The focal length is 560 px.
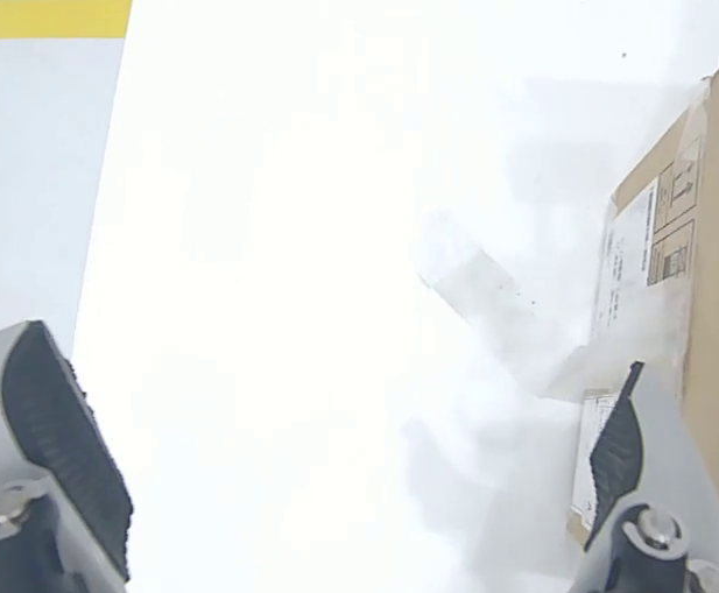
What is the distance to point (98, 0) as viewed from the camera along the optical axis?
3.884ft

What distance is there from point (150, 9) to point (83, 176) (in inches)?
29.96

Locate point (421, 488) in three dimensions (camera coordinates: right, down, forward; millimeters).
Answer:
(44, 135, 386)

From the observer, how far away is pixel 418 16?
1.433 feet

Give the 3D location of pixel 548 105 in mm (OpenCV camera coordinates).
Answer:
(137, -138, 415)

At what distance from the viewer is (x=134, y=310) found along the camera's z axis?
1.414ft

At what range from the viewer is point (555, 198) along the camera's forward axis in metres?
0.405

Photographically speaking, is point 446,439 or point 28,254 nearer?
point 446,439

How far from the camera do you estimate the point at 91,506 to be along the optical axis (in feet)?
0.311

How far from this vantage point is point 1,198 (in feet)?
3.725

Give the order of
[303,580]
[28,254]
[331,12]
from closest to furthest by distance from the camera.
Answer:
1. [303,580]
2. [331,12]
3. [28,254]

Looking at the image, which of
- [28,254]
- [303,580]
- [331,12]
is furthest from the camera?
[28,254]

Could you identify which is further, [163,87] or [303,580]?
[163,87]

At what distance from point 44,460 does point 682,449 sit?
0.360 feet

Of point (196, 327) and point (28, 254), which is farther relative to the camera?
point (28, 254)

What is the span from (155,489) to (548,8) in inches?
18.28

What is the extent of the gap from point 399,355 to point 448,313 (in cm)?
4.6

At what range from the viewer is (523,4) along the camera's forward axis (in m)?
0.428

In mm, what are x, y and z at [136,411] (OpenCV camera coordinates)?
(-171, 88, 418)

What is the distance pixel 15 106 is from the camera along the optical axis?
3.828ft

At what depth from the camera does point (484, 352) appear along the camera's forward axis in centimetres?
39.5

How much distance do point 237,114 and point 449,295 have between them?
0.715 ft

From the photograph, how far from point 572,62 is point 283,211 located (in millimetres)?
238
